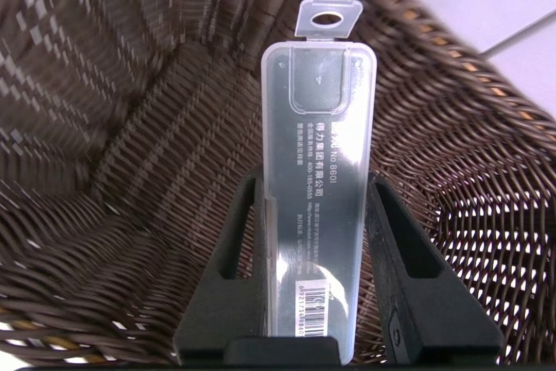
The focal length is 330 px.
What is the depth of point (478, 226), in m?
0.234
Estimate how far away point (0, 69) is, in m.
0.118
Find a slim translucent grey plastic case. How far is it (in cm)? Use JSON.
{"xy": [317, 70], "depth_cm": 14.1}
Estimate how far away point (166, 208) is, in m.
0.203
